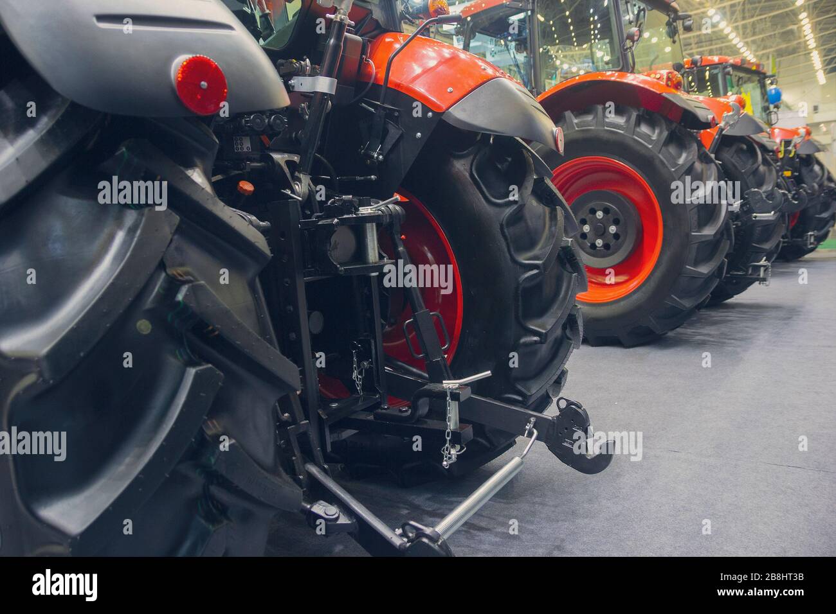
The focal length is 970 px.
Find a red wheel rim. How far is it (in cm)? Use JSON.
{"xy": [400, 310], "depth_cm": 397.6}
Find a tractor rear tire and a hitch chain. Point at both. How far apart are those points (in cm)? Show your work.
Tractor rear tire: pixel (493, 289), depth ~ 370.9 cm
Hitch chain: pixel (454, 417), depth ~ 350.8 cm
Difference in the image plane ~ 49.4 cm
Depth difference = 370.9 - 350.8 = 20.1 cm
Total distance = sqrt(difference in the image plane**2 + depth difference**2) = sqrt(49.4**2 + 20.1**2) = 53.3 cm
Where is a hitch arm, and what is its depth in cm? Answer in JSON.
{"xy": [521, 420], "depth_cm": 370.6}
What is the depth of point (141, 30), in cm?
249.8
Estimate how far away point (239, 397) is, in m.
2.677
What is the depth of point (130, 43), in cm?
248.0
